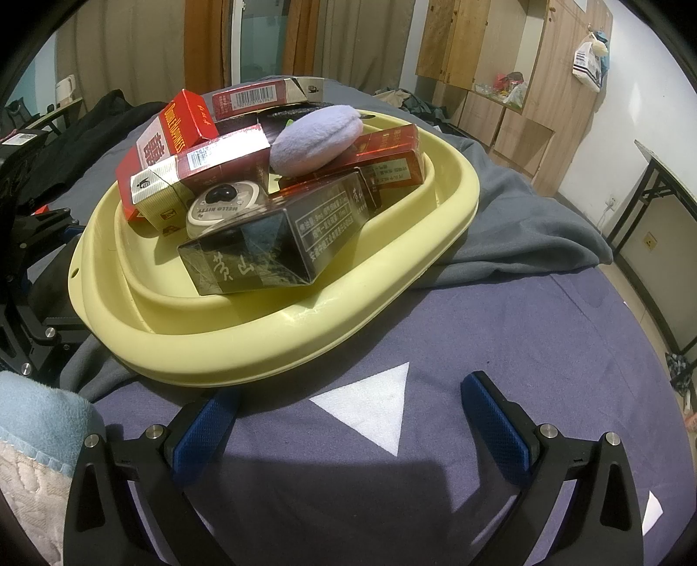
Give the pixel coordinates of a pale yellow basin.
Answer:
(260, 343)

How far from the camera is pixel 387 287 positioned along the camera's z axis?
89mm

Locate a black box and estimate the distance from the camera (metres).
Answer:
(269, 244), 0.069 metres

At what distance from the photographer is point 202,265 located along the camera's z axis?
0.09 metres

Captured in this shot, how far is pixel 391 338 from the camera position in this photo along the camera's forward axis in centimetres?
11.8

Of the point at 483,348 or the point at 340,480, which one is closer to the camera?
the point at 340,480

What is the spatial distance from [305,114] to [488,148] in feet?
5.72

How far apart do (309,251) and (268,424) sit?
0.07 m

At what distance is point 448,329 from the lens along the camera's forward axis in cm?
12.2

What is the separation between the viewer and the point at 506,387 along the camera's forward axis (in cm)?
10.5

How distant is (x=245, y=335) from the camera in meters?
0.07

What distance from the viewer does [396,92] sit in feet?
4.62

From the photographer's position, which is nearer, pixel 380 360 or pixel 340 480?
pixel 340 480

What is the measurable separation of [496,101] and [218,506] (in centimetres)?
196.7

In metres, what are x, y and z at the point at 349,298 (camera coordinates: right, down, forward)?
(0.001, 0.000, 0.082)

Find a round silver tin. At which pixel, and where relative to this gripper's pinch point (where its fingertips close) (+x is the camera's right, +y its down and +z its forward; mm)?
(222, 200), offset (-63, -85, -9)

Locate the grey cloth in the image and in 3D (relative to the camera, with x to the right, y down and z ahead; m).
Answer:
(522,231), at (0.107, -0.040, 0.137)

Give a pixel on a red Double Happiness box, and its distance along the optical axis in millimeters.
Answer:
(161, 134), 123 millimeters

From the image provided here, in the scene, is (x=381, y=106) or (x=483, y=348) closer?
(x=483, y=348)

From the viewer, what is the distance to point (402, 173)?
13.0 cm

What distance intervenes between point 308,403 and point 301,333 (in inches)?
1.56

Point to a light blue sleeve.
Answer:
[38, 409]

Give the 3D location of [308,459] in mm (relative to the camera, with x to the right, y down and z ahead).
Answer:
(-14, 60, 87)
